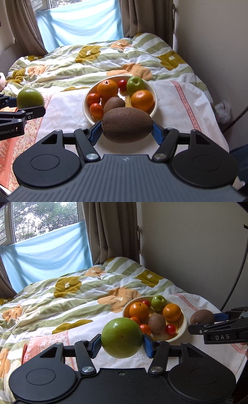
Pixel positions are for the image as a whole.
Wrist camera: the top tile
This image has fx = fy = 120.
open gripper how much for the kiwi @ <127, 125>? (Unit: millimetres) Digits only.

57

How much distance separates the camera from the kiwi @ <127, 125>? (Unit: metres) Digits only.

0.117

